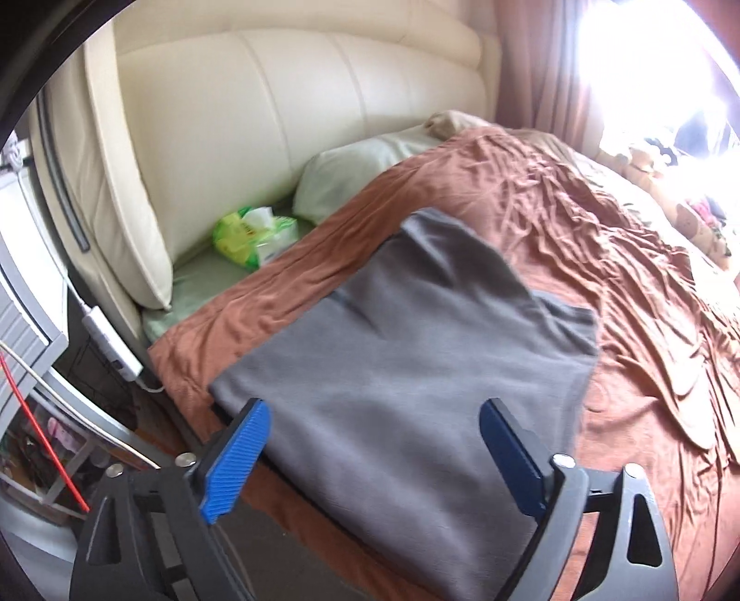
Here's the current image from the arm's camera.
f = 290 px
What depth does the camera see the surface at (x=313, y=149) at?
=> Around 0.455 m.
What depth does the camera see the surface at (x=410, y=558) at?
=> Around 0.115 m.
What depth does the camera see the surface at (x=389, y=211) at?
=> Around 0.391 m.
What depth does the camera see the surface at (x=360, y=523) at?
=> Around 0.131 m.
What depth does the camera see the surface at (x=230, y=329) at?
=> Around 0.309 m.
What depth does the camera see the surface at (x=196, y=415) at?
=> Around 0.240 m.
